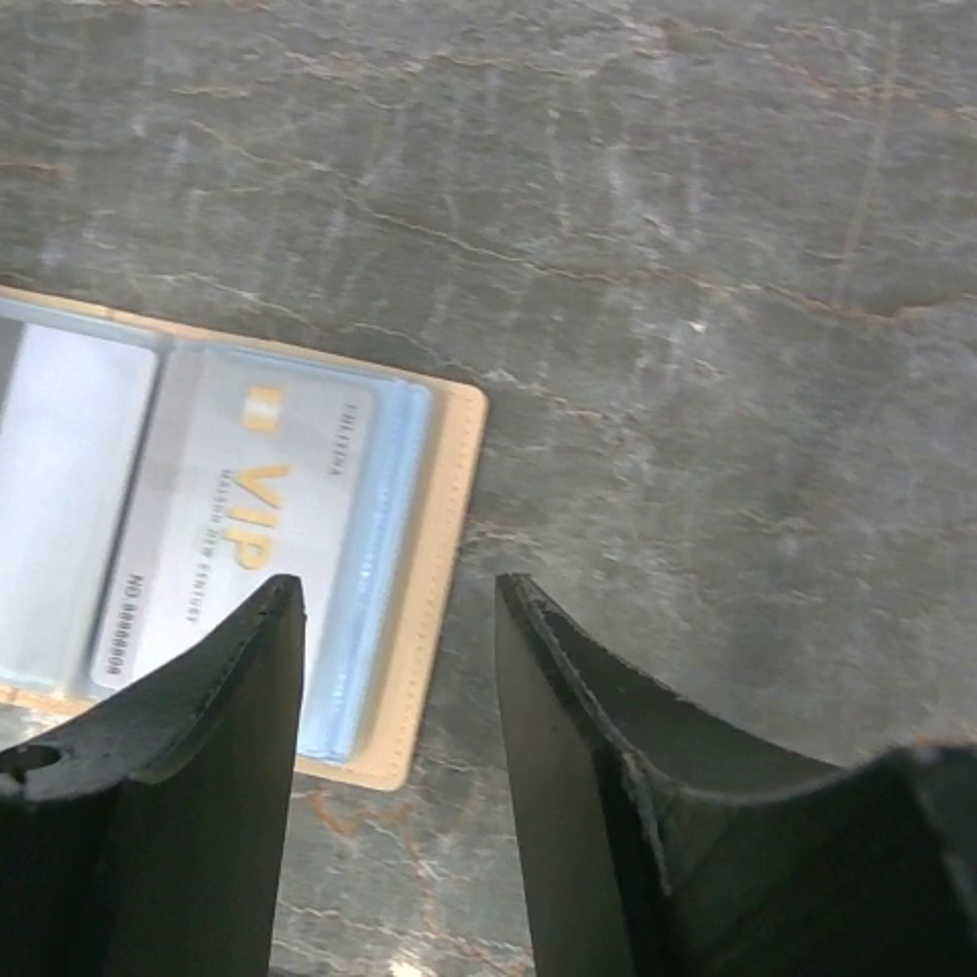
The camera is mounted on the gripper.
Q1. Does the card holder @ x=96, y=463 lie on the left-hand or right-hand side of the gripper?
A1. left

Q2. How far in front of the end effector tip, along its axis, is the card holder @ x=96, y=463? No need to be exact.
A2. 6 centimeters

